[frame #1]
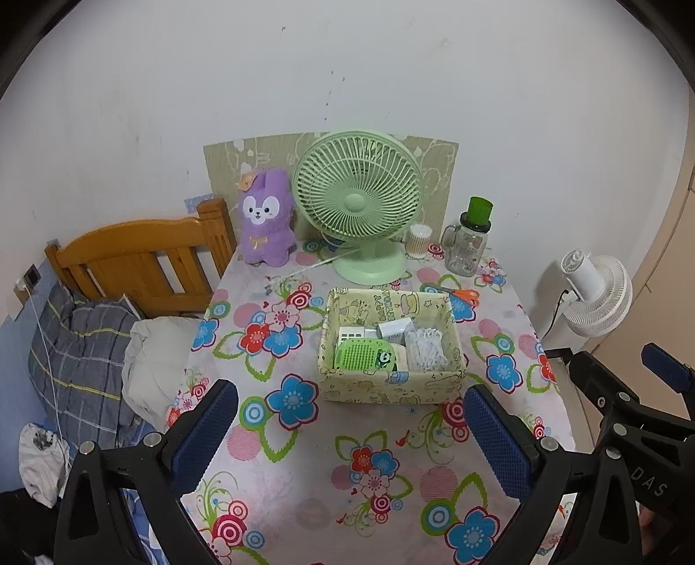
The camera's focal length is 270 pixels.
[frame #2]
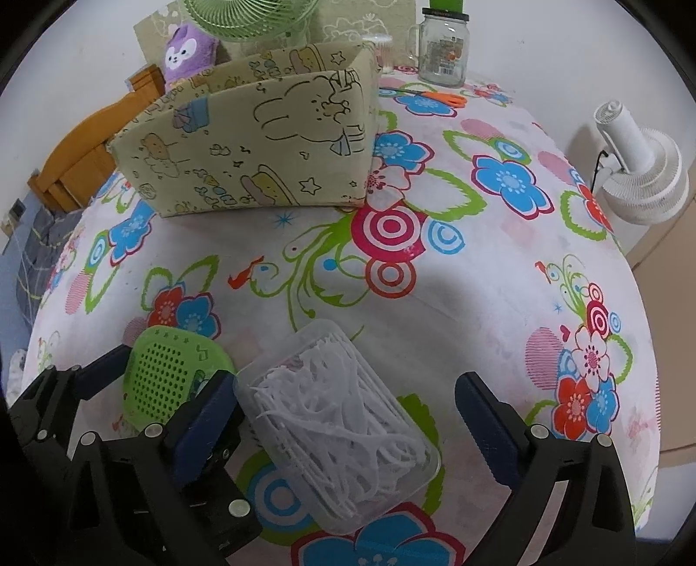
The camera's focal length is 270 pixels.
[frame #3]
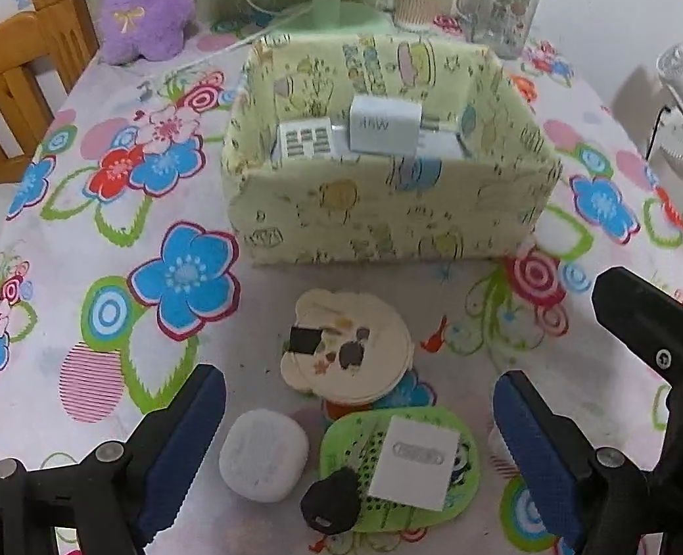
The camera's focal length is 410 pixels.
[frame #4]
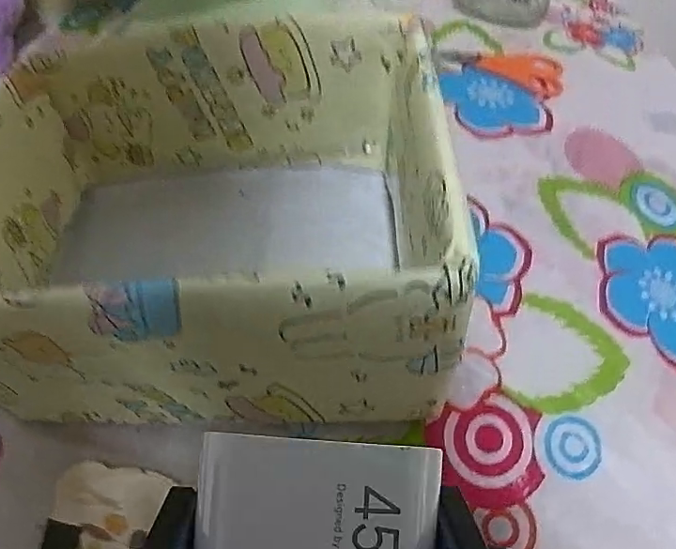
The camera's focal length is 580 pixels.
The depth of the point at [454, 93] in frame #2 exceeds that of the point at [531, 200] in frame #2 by 11.3 centimeters.
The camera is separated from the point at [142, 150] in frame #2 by 12.6 centimeters.
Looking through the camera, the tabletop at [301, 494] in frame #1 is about 27.8 centimeters away.
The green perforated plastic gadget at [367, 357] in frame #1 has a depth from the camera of 39.6 centimeters.
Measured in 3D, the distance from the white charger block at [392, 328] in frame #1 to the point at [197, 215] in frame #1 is 57.7 centimeters.
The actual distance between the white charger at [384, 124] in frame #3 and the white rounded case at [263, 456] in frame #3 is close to 24.8 centimeters.
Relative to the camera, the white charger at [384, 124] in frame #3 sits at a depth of 29.8 centimeters.
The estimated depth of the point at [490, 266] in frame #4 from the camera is 27.7 centimeters.
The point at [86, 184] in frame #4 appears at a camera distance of 30.2 centimeters.
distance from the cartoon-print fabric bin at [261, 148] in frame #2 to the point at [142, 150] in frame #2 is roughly 9.5 centimeters
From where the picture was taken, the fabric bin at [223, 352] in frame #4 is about 17.8 centimeters away.
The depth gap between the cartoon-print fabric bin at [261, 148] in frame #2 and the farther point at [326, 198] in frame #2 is 3.5 centimeters.
